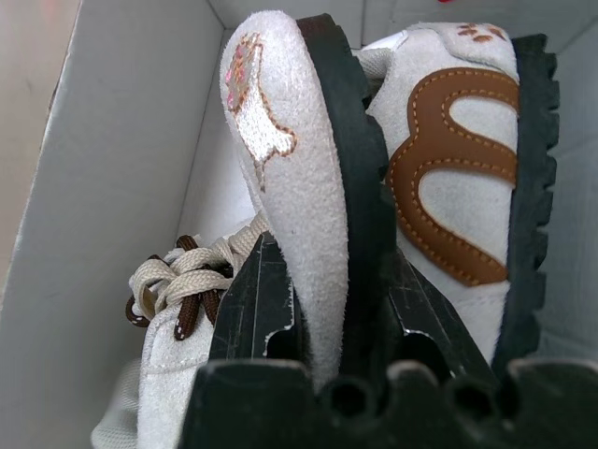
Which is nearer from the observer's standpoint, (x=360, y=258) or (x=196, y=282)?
(x=360, y=258)

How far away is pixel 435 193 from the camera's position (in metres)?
0.090

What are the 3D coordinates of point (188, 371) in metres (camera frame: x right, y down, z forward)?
(-0.028, 0.039, 0.096)

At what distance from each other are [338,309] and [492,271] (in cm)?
4.5

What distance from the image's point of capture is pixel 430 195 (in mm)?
90

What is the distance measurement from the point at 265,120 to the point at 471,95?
0.060 meters

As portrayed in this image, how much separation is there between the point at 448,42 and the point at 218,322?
96 mm

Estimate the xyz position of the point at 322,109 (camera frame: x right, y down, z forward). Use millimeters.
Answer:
(5, -20, 64)

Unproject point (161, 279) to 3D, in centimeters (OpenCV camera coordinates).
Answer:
(-4.2, 1.8, 11.6)

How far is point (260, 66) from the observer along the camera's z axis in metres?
0.068

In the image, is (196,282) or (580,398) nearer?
(580,398)

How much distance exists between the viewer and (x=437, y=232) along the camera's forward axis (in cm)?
8.9

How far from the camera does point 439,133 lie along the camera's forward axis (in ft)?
0.305

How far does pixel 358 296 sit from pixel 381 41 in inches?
3.23

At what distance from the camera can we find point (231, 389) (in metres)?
0.055

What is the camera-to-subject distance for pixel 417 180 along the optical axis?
91 mm

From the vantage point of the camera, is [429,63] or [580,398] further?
[429,63]

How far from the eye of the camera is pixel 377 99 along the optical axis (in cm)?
10.0

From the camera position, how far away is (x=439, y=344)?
60 mm

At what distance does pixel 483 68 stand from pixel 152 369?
0.121 meters

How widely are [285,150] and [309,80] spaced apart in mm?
13
